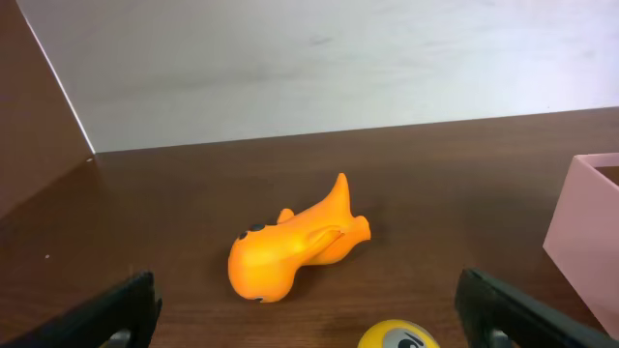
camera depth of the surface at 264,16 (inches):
21.1
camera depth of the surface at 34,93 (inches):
22.8
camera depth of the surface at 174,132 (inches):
25.9
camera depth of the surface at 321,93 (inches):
23.3
